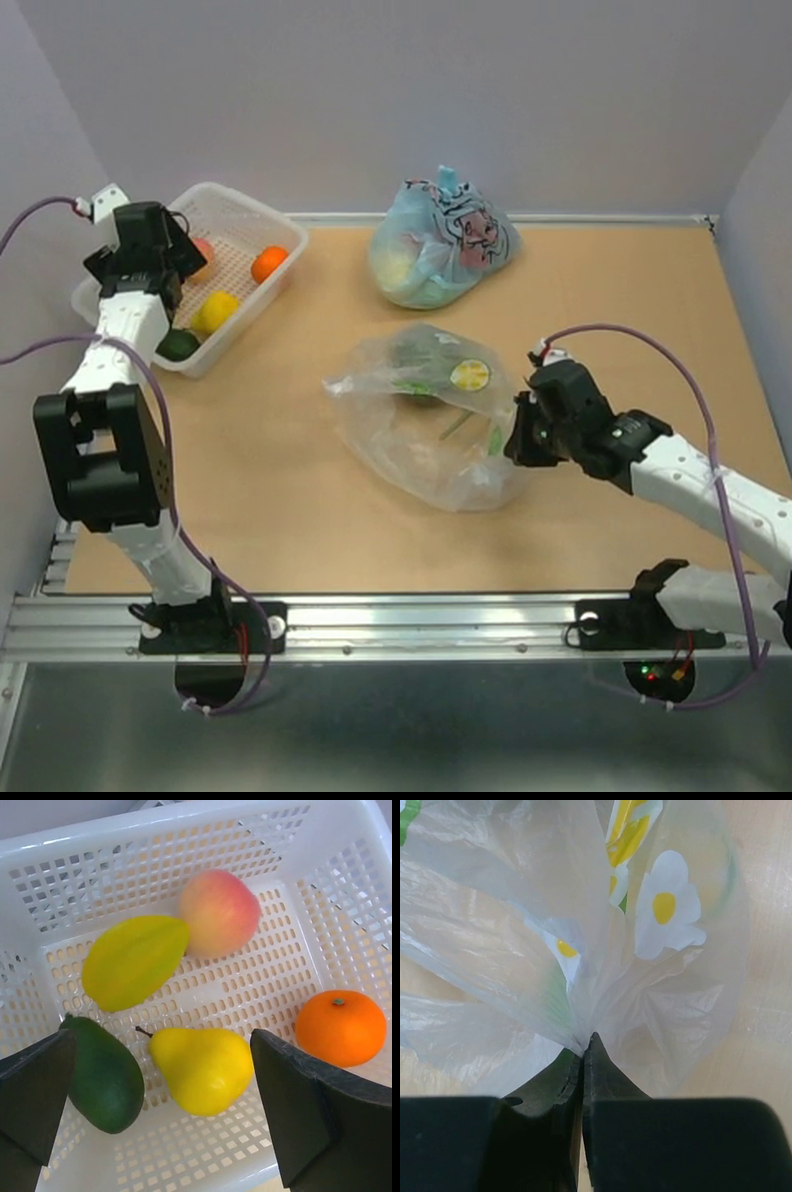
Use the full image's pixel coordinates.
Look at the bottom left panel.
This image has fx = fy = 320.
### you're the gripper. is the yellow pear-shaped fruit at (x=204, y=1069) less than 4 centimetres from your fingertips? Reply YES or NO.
NO

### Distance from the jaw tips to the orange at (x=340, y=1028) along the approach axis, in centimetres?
6.2 centimetres

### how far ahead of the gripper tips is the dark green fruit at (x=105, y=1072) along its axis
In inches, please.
0.8 inches

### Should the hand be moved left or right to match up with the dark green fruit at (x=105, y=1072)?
left

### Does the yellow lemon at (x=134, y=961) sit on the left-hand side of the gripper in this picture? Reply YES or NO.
YES

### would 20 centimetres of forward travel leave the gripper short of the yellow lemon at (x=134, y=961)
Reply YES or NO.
NO

